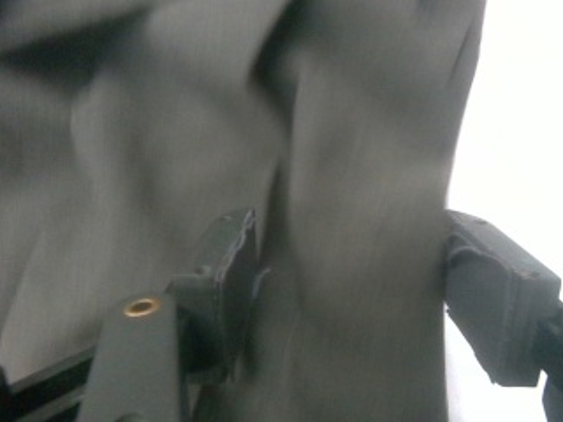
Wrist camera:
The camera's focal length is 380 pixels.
As far as I can tell, the point at 505,115 is 19.0cm from the camera.
The point at 152,192 lies at roughly 16.3cm from the camera.
Seen from the camera, of the point at 150,146 and the point at 157,319 the further one is the point at 150,146.
In camera coordinates, the point at 190,215 has a depth of 15.6cm.
Between the point at 153,220 and the point at 152,340, the greater distance from the camera belongs to the point at 153,220.
